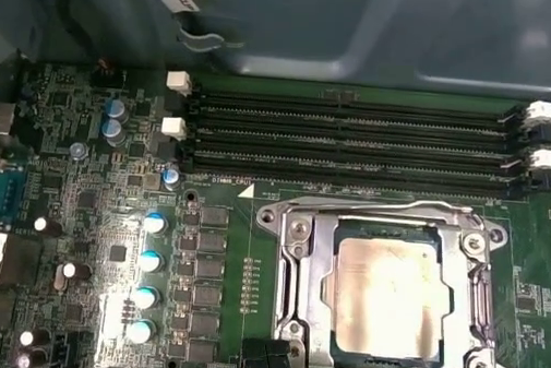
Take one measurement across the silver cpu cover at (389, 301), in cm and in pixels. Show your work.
Real span ≈ 8.3 cm
Edges: (275, 301), (491, 301)
Span in pixels = 491 - 275 = 216 px
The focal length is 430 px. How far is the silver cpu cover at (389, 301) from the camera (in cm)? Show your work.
Distance from the camera = focal length · real span / span in pixels = 430 · 8.3 / 216 = 16.5 cm
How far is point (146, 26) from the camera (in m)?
0.167
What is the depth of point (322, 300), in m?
0.164
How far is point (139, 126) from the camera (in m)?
0.186
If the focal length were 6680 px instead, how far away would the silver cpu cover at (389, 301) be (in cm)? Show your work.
Distance from the camera = focal length · real span / span in pixels = 6680 · 8.3 / 216 = 256.7 cm
